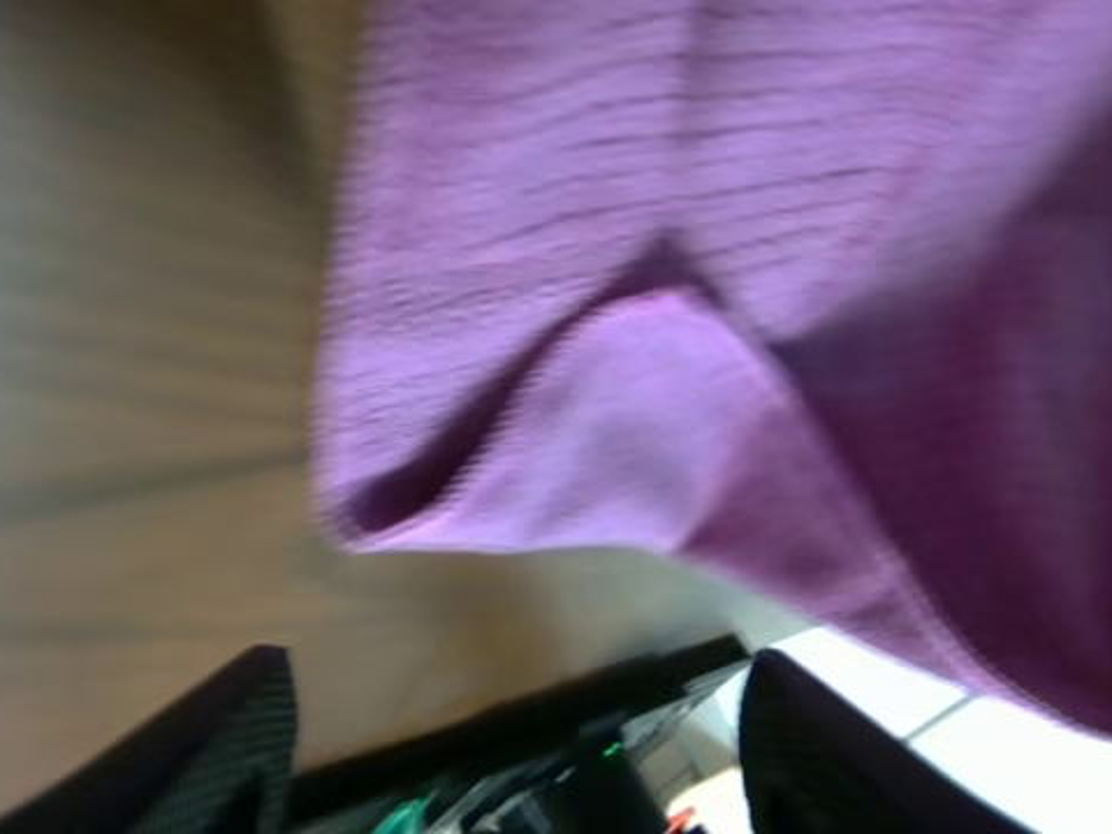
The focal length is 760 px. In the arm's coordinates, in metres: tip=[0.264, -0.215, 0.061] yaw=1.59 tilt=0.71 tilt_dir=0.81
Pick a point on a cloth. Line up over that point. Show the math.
Cloth: at (677, 378)
Where the gripper would land: (288, 318)
Offset right in the picture ≈ 0.083 m
Offset up in the picture ≈ -0.049 m
Picture right, in the arm's axes = (cos(yaw), sin(yaw)) = (cos(1.59), sin(1.59)) = (-0.019, 1.000)
Picture up, in the arm's axes = (-sin(yaw), cos(yaw)) = (-1.000, -0.019)
Move = offset right * picture right + offset up * picture up = 0.083 * (-0.019, 1.000) + (-0.049) * (-1.000, -0.019) = (0.047, 0.084) m
Goal = tip + move = (0.264, -0.215) + (0.047, 0.084) = (0.311, -0.131) m
Length of the move = sqrt(0.047^2 + 0.084^2) = 0.096 m
Already lined up (within 0.02 m)? 0.096 >= 0.02, so no
